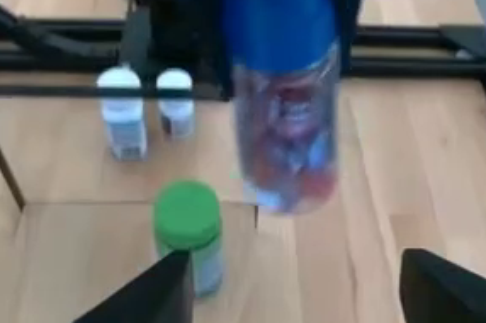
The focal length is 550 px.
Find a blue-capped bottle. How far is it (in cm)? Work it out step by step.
Position in the image: (277, 0)
Endpoints: (234, 87), (339, 75)
Span in the image = sqrt((339 - 234)**2 + (87 - 75)**2) = 106 px
True span ~ 3.7 cm
Distance from the camera = focal length * true span / span in the image = 550 * 3.7 / 106 = 19.2 cm
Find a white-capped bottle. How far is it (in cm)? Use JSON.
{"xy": [123, 109], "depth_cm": 51.7}
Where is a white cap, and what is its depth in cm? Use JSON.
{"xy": [175, 80], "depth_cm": 54.0}
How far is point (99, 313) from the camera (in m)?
0.076
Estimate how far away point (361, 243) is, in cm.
51.8
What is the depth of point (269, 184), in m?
0.209
